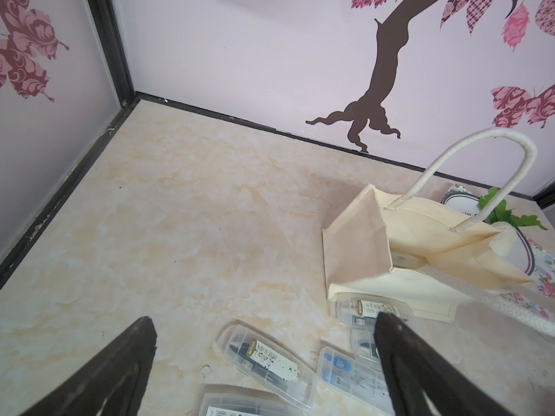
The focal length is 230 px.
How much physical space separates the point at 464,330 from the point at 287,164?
0.435m

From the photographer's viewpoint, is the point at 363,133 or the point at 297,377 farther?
the point at 363,133

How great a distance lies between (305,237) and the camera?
17.69 inches

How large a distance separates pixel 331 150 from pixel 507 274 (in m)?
0.385

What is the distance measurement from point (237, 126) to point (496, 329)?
63.9cm

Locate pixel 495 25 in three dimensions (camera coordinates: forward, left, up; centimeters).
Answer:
(44.6, -40.2, 31.7)

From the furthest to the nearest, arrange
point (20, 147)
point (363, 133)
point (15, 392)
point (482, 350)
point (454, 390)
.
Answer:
point (363, 133) > point (482, 350) > point (20, 147) > point (15, 392) > point (454, 390)

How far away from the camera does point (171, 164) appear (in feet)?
1.492

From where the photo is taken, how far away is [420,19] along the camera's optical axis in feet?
1.440

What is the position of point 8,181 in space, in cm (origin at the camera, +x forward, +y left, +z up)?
(32.7, 41.3, 3.8)

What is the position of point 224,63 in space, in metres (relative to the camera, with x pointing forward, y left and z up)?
(0.499, 0.118, 0.301)

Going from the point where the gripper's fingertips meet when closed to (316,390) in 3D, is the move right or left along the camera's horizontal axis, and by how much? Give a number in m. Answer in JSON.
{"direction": "right", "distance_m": 0.057}

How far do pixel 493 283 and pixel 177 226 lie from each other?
495 mm

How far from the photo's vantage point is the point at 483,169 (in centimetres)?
70.0

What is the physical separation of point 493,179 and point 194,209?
2.787 ft

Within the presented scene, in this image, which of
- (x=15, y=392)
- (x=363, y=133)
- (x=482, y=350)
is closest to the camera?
(x=15, y=392)

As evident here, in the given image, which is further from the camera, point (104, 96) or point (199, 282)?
point (104, 96)

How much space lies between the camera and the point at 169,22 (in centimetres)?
44.1

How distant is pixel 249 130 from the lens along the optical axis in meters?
0.562

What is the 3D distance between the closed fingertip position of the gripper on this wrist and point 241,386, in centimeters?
27.4

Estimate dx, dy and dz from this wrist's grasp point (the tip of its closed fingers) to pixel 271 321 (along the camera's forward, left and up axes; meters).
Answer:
(0.260, 0.004, -0.113)

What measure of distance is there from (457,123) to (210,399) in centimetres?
74.1

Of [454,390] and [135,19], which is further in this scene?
[135,19]

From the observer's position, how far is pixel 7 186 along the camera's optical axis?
0.328 metres

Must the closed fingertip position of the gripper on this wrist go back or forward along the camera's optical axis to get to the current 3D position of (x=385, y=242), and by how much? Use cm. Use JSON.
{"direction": "forward", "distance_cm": 20.7}

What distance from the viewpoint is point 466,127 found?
60.8 cm

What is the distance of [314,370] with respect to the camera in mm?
339
